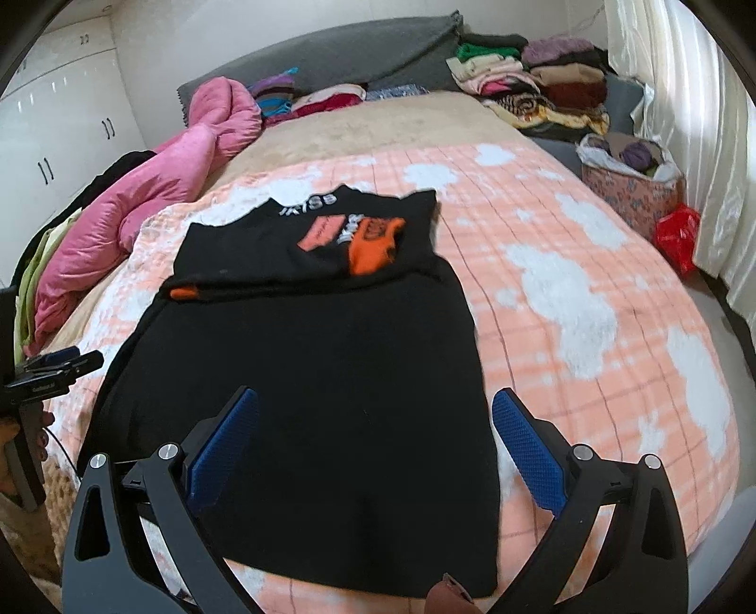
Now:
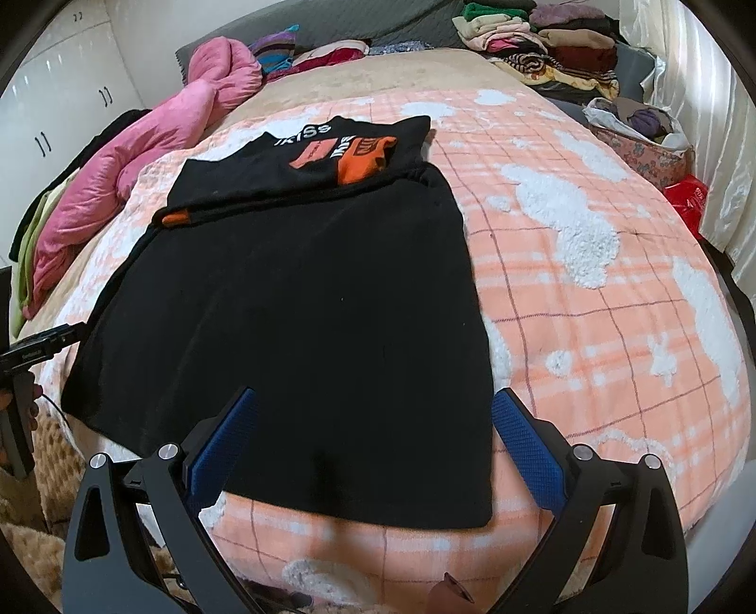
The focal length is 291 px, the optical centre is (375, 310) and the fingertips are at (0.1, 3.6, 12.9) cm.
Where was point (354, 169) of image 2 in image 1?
[365, 258]
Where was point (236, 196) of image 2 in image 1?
[246, 280]
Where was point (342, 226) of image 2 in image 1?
[358, 330]
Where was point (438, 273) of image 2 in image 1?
[453, 387]
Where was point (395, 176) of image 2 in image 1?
[407, 269]
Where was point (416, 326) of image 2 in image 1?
[434, 439]
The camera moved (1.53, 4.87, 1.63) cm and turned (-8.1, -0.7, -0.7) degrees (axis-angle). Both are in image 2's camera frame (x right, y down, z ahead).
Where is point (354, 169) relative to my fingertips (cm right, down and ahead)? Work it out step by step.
Match in image 1: (365, 258)
Lens distortion: too large to triangulate
Depth ~ 26.8 cm
Right of the camera ~ -2.2 cm
Down from the camera ~ -14.2 cm
From the fingertips = (right, down, depth) - fingertips = (-2.2, -14.2, 26.8) - (0.1, 3.6, 12.9) = (-2.3, -17.8, 13.9) cm
Between the fingers? no
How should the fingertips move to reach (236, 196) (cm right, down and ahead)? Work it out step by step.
Match in image 1: (246, 280)
Lens distortion: too large to triangulate
Depth ~ 27.5 cm
Right of the camera ~ -15.3 cm
Down from the camera ~ -12.5 cm
From the fingertips = (right, down, depth) - fingertips = (-15.3, -12.5, 27.5) - (0.1, 3.6, 12.9) = (-15.4, -16.1, 14.6) cm
Between the fingers? no
